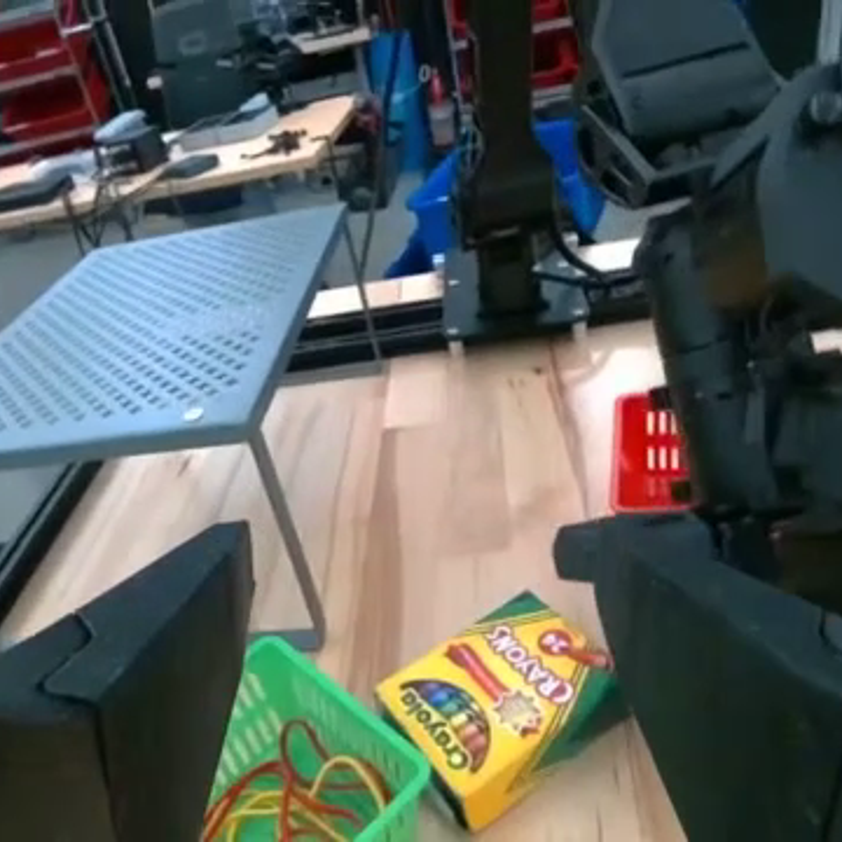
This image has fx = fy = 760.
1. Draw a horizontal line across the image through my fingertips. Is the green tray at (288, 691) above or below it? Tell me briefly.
The green tray at (288, 691) appears below the fingertips in the image.
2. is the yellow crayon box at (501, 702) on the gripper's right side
Yes
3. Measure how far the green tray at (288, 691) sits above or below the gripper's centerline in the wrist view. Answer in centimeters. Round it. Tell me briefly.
Just 19 cm down.
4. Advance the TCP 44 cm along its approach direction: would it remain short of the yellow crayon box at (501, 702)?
No
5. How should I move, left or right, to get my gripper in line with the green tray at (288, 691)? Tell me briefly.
Left for the green tray at (288, 691).
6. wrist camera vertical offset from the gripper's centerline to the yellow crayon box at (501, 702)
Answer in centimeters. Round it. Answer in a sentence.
Move 18 cm down.
